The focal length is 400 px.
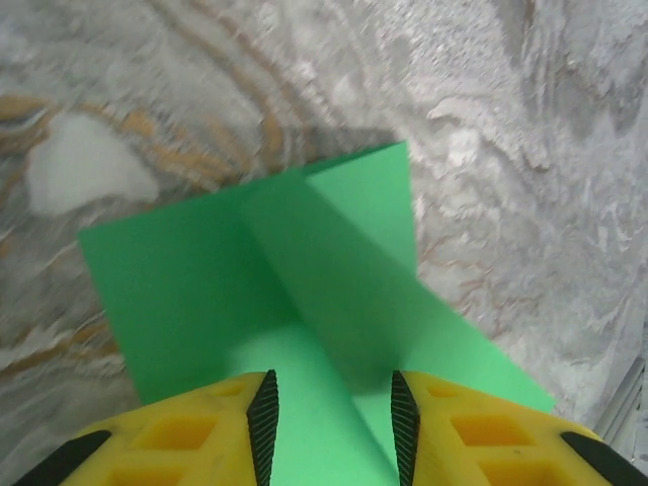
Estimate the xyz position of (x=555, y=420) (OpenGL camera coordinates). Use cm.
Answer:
(3.7, -2.9, -6.5)

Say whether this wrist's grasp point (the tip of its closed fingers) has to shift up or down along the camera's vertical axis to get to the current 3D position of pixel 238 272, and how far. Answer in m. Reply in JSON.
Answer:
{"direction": "up", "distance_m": 0.028}

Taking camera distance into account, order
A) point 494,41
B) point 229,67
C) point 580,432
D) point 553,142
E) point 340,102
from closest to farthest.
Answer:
point 580,432
point 229,67
point 340,102
point 494,41
point 553,142

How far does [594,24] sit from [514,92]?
11.9 cm

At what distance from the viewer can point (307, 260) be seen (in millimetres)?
108

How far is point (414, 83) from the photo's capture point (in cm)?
13.3

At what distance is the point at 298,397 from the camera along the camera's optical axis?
11.3cm

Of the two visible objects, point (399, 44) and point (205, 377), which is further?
point (399, 44)

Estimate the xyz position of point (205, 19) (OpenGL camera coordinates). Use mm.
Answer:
(-26, 48, -84)

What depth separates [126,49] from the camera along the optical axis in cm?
7.5

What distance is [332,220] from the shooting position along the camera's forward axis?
112 millimetres

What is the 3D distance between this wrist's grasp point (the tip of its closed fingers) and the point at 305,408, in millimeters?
26

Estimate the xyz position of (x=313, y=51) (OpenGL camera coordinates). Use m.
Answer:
(-0.004, 0.050, -0.104)

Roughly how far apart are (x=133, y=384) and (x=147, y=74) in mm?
64

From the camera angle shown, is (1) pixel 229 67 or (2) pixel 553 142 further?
(2) pixel 553 142

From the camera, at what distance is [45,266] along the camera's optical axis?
0.231 ft

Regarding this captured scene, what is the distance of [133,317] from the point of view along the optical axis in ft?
0.267

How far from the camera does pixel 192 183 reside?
8.7 cm

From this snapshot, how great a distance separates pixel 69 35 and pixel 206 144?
0.030 m

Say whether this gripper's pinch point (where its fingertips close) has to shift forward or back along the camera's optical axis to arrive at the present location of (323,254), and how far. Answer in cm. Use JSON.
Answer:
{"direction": "forward", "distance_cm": 1.9}

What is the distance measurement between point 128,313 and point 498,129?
16.5 cm

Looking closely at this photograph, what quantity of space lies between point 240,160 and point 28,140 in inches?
1.59

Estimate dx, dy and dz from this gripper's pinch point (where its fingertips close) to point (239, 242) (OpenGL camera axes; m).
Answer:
(-0.023, 0.035, -0.002)

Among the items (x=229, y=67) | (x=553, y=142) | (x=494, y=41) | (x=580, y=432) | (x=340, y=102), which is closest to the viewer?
(x=580, y=432)

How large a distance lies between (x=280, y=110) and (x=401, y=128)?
0.049m

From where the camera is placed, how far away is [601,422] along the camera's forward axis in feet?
1.357

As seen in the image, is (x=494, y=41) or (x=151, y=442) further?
(x=494, y=41)
